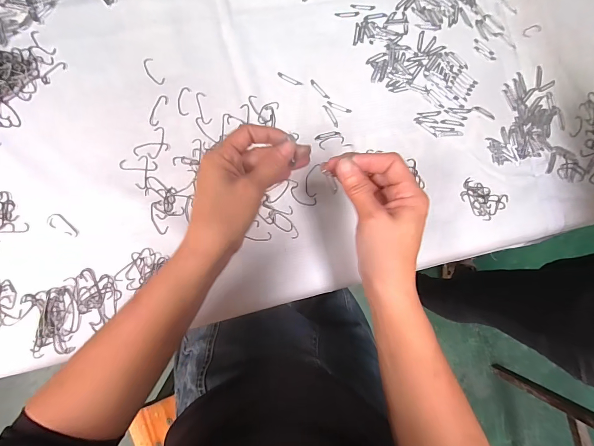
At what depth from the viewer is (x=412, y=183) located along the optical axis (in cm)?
25.5

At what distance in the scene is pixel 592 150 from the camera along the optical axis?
18.06 inches

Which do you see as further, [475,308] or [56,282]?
[475,308]

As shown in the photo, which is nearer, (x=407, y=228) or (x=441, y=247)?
(x=407, y=228)

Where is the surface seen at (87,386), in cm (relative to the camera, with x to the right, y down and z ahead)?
(-15.1, 11.8, 23.5)

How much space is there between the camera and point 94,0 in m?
0.40

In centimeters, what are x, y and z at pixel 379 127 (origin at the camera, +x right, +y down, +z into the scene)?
(11.0, -12.7, 43.4)

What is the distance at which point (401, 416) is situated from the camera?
0.892 feet

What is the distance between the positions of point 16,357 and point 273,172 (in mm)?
364

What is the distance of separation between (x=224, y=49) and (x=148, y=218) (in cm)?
23.7

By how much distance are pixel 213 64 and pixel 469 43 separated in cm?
35.3

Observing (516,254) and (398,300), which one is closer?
(398,300)

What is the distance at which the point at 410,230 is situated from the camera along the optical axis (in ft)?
0.81

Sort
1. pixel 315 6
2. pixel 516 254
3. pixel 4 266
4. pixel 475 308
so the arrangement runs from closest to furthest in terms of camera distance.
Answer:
1. pixel 4 266
2. pixel 315 6
3. pixel 475 308
4. pixel 516 254

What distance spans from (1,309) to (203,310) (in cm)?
22.7

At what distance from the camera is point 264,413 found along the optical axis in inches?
15.32

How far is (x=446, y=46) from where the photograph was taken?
17.78 inches

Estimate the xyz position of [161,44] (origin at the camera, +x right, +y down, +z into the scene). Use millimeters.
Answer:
(-171, -226, 414)

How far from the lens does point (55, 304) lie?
1.219 feet

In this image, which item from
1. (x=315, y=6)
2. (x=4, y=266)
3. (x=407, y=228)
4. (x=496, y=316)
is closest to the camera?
(x=407, y=228)

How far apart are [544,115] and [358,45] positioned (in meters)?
0.28

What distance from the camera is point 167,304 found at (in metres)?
0.25

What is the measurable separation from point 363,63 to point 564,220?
0.35 m
